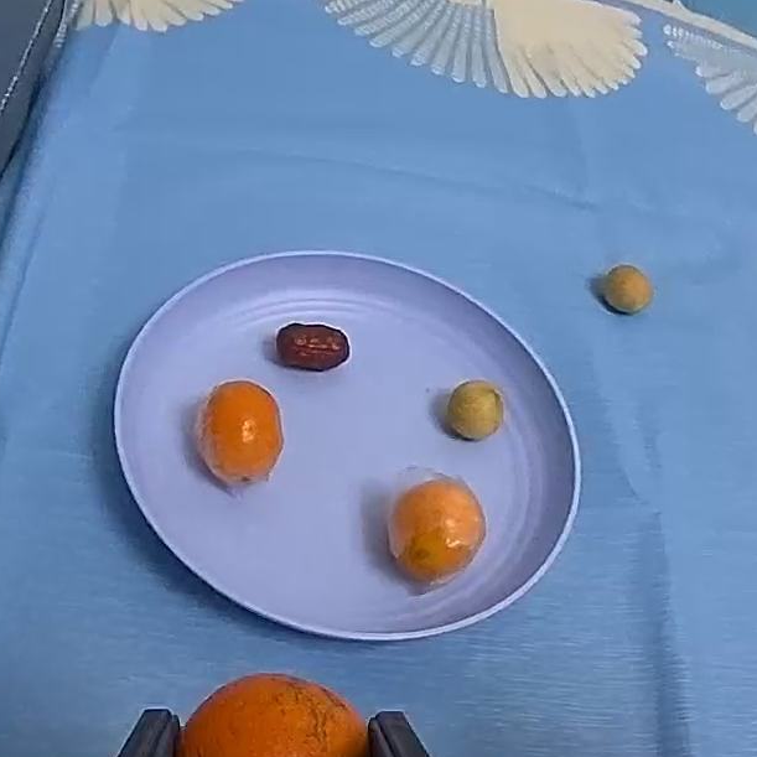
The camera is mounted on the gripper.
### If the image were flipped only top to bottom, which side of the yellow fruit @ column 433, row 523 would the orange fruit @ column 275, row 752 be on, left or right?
left

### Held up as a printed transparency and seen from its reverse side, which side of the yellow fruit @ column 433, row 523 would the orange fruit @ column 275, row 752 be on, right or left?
right

